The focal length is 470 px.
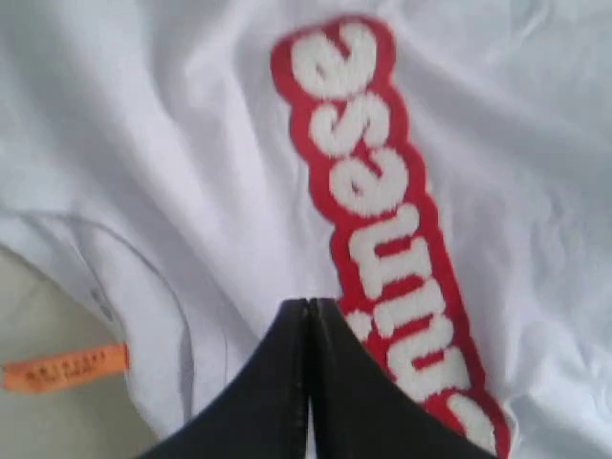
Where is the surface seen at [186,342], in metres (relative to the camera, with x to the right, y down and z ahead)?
(-0.066, 0.075, 0.264)

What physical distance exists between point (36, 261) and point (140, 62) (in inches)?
4.59

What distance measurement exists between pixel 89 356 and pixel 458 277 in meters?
0.21

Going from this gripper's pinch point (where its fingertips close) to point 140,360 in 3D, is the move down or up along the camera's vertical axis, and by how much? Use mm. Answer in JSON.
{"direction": "down", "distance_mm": 52}

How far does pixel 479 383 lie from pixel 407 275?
0.08 meters

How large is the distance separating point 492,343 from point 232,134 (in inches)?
7.77

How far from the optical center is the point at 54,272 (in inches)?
9.84

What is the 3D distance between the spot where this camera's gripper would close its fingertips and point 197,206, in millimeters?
153

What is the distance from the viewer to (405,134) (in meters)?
0.27

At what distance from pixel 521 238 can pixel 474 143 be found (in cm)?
6.4

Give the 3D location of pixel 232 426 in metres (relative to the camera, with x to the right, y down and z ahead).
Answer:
(-0.010, 0.030, 0.066)

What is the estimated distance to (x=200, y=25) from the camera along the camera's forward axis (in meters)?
0.25

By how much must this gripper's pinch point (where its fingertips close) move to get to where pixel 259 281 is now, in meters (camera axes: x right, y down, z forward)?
(-0.027, 0.009, 0.144)

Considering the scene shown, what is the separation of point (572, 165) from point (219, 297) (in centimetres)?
22.0

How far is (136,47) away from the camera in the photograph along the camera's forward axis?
24.3cm

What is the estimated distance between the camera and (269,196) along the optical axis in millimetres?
261

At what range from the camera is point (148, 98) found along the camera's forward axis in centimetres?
24.6

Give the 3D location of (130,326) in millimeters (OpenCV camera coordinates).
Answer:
(-95, 65, 259)

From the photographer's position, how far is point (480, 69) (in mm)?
270

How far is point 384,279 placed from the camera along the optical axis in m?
0.28

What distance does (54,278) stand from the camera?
0.25 meters

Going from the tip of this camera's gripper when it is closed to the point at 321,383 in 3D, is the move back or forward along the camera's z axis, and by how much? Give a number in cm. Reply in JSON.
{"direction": "back", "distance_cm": 3.5}
